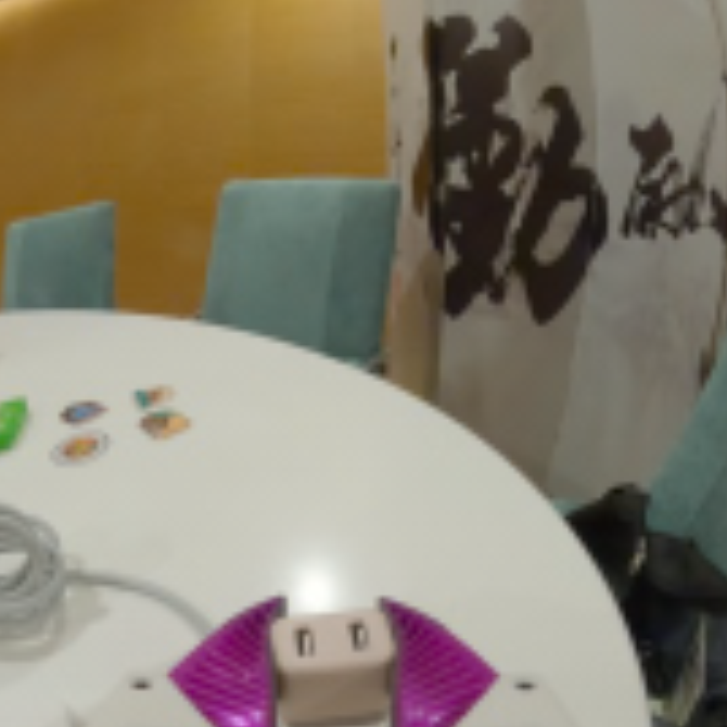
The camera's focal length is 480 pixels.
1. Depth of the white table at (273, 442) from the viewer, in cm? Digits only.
39.2
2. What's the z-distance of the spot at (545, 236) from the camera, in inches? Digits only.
43.3
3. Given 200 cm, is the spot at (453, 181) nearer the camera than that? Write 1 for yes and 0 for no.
1
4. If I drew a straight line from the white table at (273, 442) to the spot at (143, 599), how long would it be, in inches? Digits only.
7.3
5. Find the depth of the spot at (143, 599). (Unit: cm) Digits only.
22.4
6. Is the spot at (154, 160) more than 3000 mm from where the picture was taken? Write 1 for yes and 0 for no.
0
